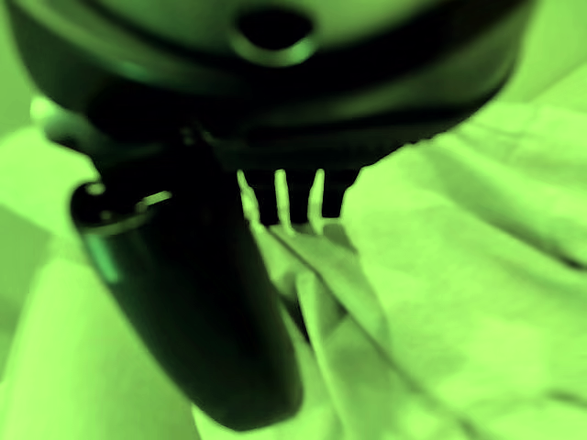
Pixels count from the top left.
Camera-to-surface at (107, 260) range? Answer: approx. 6.7 cm
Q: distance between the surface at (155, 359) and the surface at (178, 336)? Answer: approx. 1.5 cm
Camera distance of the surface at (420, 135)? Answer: approx. 6.7 cm
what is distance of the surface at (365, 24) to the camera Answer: approx. 4.7 cm
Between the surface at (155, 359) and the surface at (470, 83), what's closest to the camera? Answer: the surface at (470, 83)
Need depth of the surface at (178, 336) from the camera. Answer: approx. 7.8 cm
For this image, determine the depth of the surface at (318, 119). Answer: approx. 6.0 cm
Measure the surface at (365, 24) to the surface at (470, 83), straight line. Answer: approx. 3.0 cm
